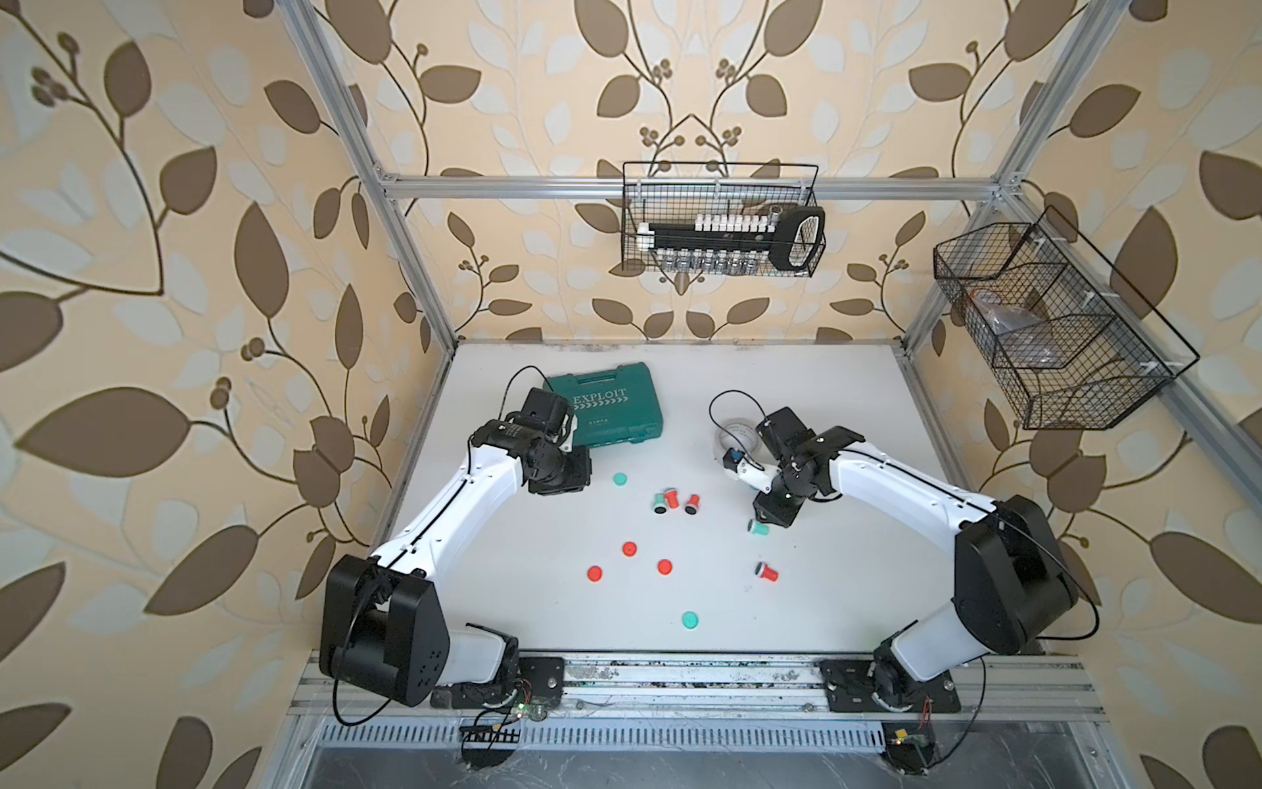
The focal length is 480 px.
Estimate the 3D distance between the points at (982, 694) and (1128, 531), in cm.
31.9
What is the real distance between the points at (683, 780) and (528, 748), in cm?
22.7
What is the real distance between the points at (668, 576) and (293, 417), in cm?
66.1
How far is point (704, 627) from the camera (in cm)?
81.2
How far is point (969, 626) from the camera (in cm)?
48.7
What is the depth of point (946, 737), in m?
0.71
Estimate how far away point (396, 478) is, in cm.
104.5
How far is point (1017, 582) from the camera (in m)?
0.45
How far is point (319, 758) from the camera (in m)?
0.71
